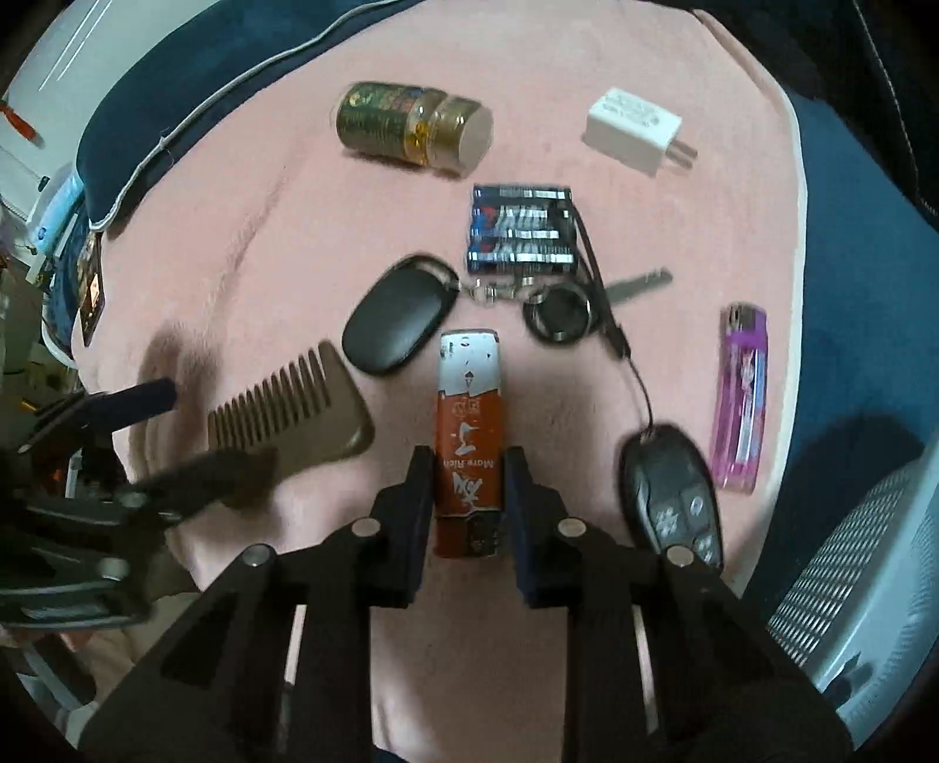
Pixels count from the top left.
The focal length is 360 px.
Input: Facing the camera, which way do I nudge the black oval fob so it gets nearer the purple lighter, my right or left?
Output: left
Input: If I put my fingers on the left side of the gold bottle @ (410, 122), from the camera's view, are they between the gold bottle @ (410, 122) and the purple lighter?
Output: no
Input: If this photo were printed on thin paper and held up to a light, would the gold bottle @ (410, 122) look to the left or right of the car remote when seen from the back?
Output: right
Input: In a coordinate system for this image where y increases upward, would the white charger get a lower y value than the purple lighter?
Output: no
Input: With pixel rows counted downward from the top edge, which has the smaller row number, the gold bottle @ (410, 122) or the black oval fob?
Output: the gold bottle
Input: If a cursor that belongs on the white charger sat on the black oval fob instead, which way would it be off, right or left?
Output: left
